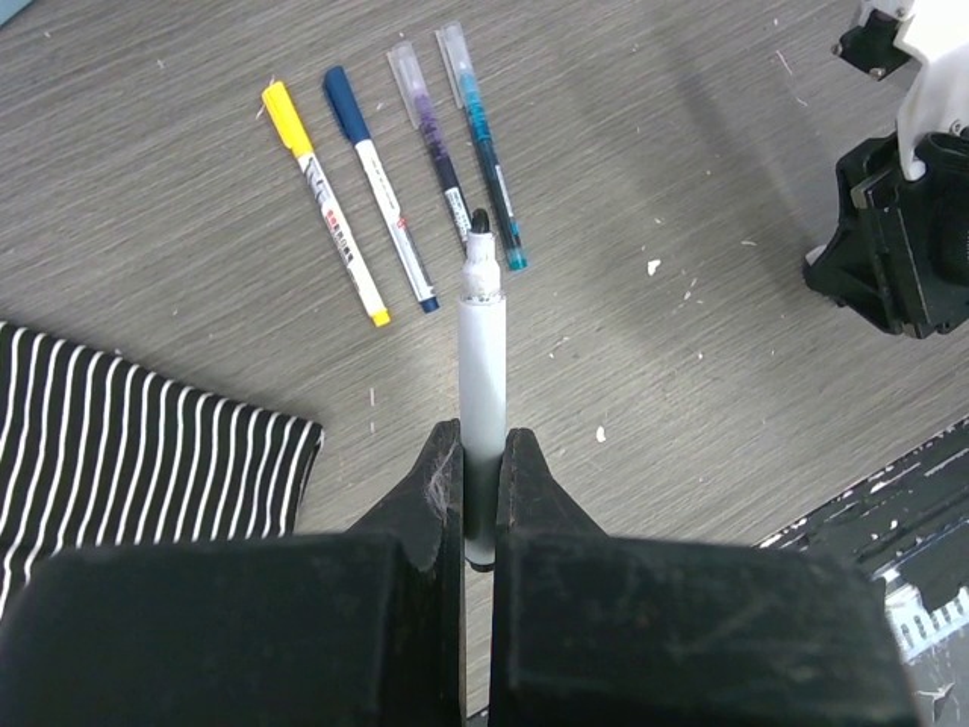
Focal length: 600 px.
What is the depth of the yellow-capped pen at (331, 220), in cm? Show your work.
Physical size ≈ 13.9 cm
Endpoints: (270, 86), (380, 325)
Apparent size = √((380 − 270)² + (325 − 86)²) = 263 px
Depth = focal length × physical size / apparent size = 600 × 13.9 / 263 = 31.7 cm
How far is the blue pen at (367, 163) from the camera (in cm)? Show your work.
Physical size ≈ 14.1 cm
Endpoints: (329, 70), (429, 313)
Apparent size = √((429 − 329)² + (313 − 70)²) = 263 px
Depth = focal length × physical size / apparent size = 600 × 14.1 / 263 = 32.2 cm
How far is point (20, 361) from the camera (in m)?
0.30
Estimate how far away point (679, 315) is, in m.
0.36
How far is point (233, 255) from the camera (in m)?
0.32
